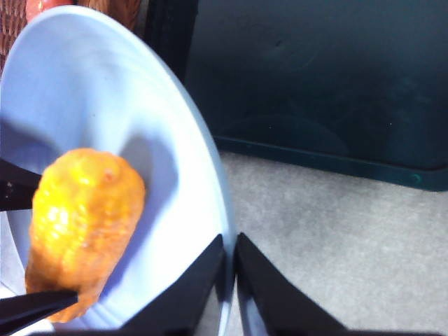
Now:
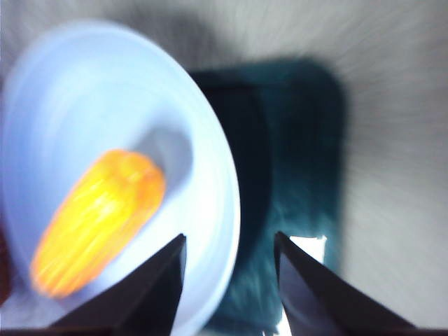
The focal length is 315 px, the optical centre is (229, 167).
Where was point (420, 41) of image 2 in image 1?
out of view
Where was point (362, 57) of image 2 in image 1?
out of view
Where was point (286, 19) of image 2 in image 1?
out of view
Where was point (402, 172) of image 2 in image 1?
out of view
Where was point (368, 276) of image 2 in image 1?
out of view
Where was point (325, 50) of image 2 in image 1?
out of view
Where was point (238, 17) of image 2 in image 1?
out of view
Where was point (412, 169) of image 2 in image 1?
out of view
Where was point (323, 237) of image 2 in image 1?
out of view
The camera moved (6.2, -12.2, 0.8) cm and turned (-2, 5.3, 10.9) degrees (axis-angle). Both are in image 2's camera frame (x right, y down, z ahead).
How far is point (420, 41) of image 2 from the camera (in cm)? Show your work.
In image 1: out of view, so can't triangulate
Depth by eye ≈ 13.7 cm
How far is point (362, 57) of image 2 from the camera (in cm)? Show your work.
In image 1: out of view, so can't triangulate
Depth by eye ≈ 14.8 cm
